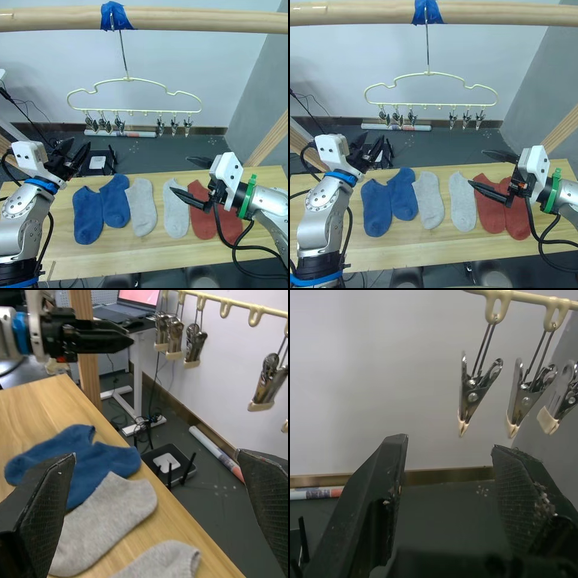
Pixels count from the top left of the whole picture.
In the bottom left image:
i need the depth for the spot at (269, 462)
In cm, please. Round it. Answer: Roughly 8 cm.
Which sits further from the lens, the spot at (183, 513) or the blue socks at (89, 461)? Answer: The blue socks at (89, 461).
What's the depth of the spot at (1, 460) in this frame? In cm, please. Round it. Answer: Roughly 41 cm.
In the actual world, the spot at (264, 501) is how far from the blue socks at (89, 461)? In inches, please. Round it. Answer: Roughly 13 in.
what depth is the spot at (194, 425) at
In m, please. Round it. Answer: Roughly 1.48 m.
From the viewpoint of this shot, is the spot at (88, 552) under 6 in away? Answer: Nope.
